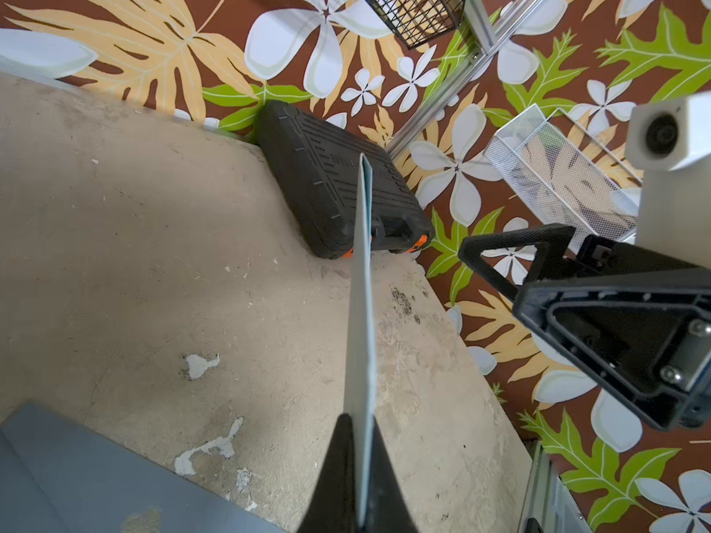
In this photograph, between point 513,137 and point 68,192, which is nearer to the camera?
point 68,192

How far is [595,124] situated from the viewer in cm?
56.6

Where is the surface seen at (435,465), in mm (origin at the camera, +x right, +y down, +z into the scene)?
(110, 256, 414)

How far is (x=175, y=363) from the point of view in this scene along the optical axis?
266 mm

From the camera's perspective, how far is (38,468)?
18.6 centimetres

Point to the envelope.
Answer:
(359, 323)

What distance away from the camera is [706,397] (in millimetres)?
127

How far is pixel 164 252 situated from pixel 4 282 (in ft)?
0.36

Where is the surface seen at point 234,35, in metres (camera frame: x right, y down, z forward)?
(-0.167, -0.301, 0.411)

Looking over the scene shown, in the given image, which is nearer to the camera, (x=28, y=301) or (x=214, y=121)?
(x=28, y=301)

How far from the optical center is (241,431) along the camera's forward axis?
10.72 inches

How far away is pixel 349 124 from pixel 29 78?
0.50 metres

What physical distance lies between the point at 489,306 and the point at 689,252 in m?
0.58

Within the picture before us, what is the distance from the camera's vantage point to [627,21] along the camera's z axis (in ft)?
1.74

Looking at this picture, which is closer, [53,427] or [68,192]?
[53,427]

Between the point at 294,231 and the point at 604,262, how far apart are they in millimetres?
387

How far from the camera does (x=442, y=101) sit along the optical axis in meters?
0.73

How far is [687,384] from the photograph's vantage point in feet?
0.40
